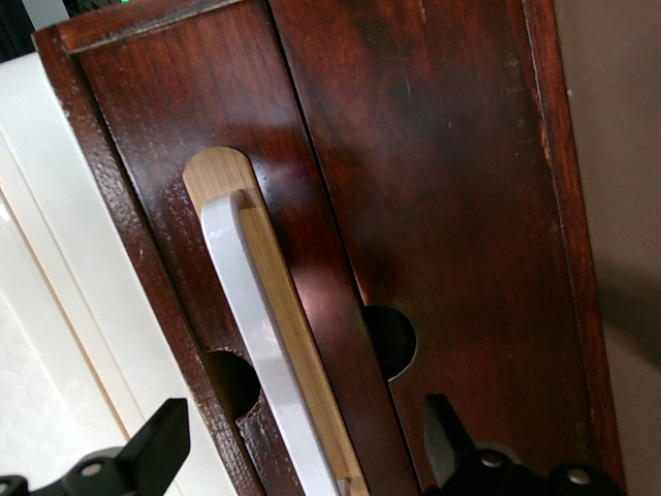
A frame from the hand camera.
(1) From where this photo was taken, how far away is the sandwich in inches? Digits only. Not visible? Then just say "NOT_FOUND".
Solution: NOT_FOUND
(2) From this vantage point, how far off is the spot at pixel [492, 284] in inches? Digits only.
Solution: 7.5
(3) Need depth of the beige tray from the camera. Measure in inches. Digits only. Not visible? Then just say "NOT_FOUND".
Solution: NOT_FOUND
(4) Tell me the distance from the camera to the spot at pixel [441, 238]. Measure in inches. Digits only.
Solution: 7.2
